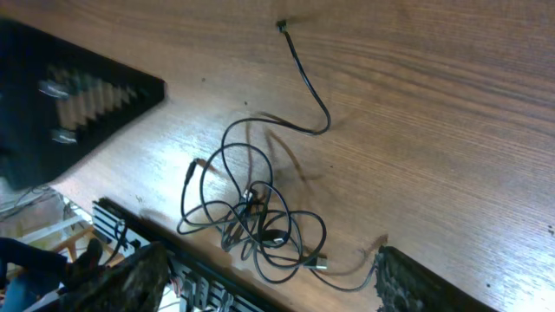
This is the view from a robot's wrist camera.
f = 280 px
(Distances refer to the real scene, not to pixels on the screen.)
**Please compute the straight-line distance between the spot at pixel <405, 78> and the spot at pixel <244, 12>.**
approx. 7.4in

**Give me the range from the camera to the spot at pixel <254, 76>.**
approx. 13.0in

**Quick one: depth of the spot at pixel <244, 12>?**
approx. 12.4in

**Find the depth of the spot at pixel <89, 74>.**
approx. 5.1in

**Need to know how much deeper the spot at pixel <185, 222> is than the spot at pixel <389, 178>.**
approx. 6.7in

**So is the spot at pixel <405, 78> further from the camera than 20in, would you say?**
no

